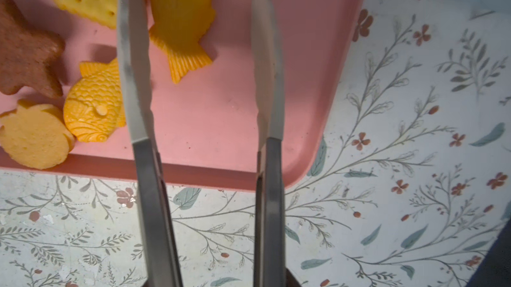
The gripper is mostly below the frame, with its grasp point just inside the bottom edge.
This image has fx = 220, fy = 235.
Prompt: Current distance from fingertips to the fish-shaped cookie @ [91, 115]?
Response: 0.118 meters

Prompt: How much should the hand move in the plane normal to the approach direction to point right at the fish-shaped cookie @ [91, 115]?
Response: 0.083 meters to the left and 0.050 meters up

